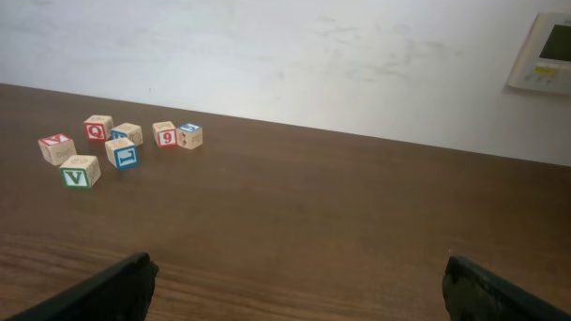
The left/right gap between the gripper fingers and the green-bordered cube at (x=80, y=169) measures 27 cm left.
The forward distance from the fingertips along the gripper's pointing direction to the green-bordered cube at (x=80, y=169) is 26 cm.
